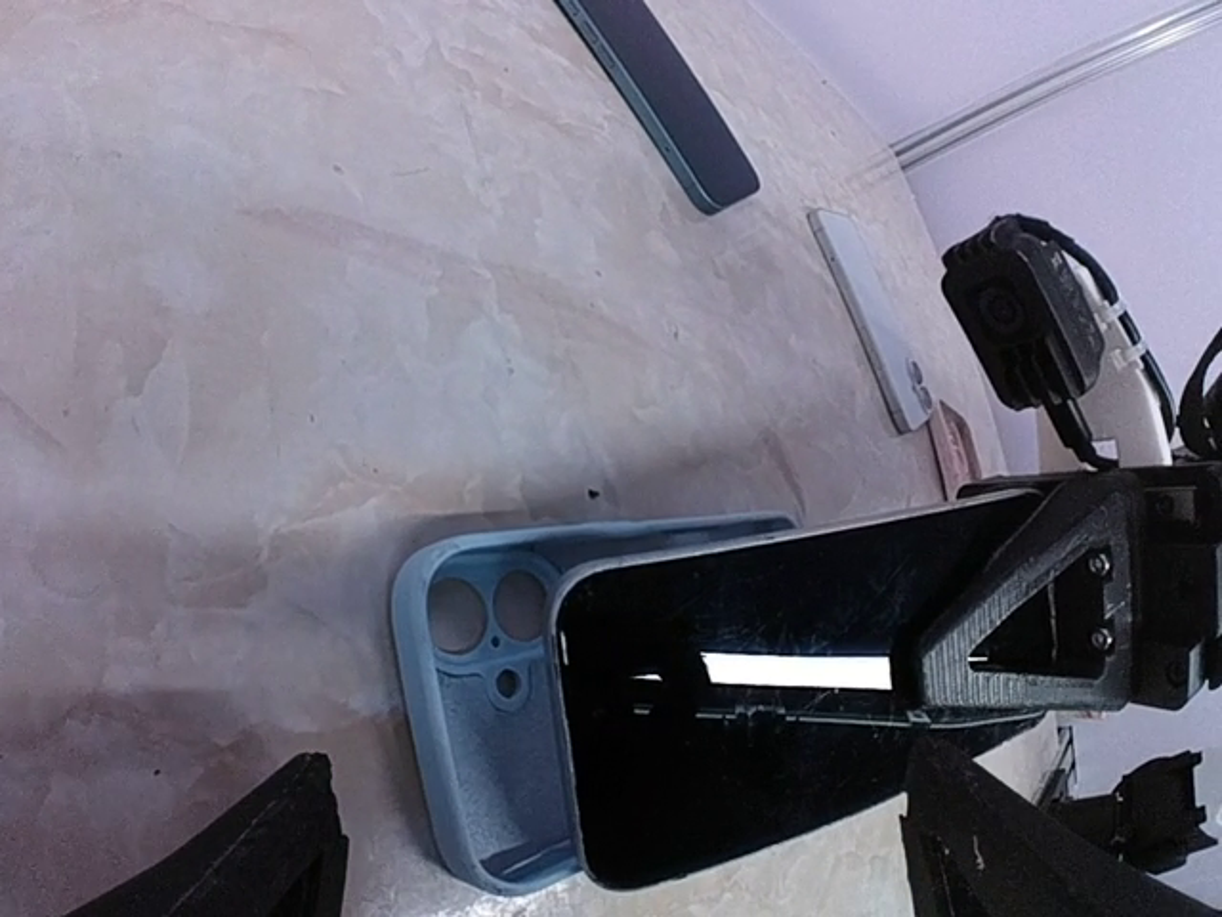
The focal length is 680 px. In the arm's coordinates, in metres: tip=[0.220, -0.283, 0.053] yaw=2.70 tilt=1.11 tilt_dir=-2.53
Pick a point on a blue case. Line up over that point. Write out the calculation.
Blue case: at (485, 736)
Where the gripper would land: (460, 782)
Offset right in the image ~ 0.006 m
Offset up in the image ~ 0.009 m
Image right, in the arm's axes = (cos(yaw), sin(yaw)) = (cos(2.70), sin(2.70)) = (-0.904, 0.427)
Image up, in the arm's axes = (-sin(yaw), cos(yaw)) = (-0.427, -0.904)
Move = offset right * image right + offset up * image up = 0.006 * (-0.904, 0.427) + 0.009 * (-0.427, -0.904) = (-0.009, -0.006) m
Goal = tip + move = (0.220, -0.283) + (-0.009, -0.006) = (0.211, -0.289) m
Distance to move = sqrt((-0.009)**2 + (-0.006)**2) = 0.011 m
Lined up before the move (within 0.02 m)? 0.011 < 0.02, so yes
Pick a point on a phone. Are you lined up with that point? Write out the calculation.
Phone: at (707, 763)
Where the gripper would land: (460, 782)
Offset right in the image ~ 0.034 m
Offset up in the image ~ 0.004 m
Image right, in the arm's axes = (cos(yaw), sin(yaw)) = (cos(2.70), sin(2.70)) = (-0.904, 0.427)
Image up, in the arm's axes = (-sin(yaw), cos(yaw)) = (-0.427, -0.904)
Move = offset right * image right + offset up * image up = 0.034 * (-0.904, 0.427) + 0.004 * (-0.427, -0.904) = (-0.032, 0.011) m
Goal = tip + move = (0.220, -0.283) + (-0.032, 0.011) = (0.188, -0.272) m
Distance to move = sqrt((-0.032)**2 + 0.011**2) = 0.034 m
Lined up (within 0.02 m)? 0.034 >= 0.02, so no
